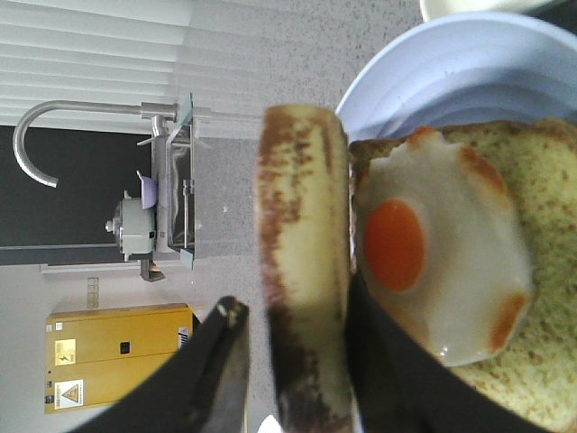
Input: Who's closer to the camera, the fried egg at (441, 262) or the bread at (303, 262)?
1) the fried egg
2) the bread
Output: 2
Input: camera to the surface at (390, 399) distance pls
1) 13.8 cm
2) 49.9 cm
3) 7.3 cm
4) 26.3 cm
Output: 3
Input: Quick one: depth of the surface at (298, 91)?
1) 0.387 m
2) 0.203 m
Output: 1
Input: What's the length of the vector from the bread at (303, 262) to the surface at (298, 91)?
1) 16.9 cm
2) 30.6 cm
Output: 2
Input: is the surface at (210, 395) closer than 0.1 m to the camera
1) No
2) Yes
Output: 2
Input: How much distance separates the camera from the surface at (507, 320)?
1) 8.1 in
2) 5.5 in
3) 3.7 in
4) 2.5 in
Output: 2
